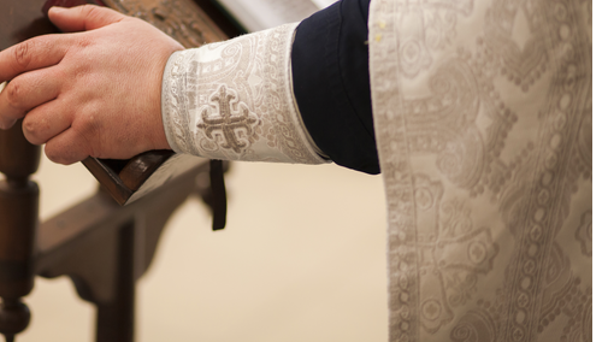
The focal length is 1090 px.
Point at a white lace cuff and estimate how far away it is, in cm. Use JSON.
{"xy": [236, 100], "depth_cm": 87.4}
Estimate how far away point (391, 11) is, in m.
0.828
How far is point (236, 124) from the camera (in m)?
0.876
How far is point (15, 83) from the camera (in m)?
0.880
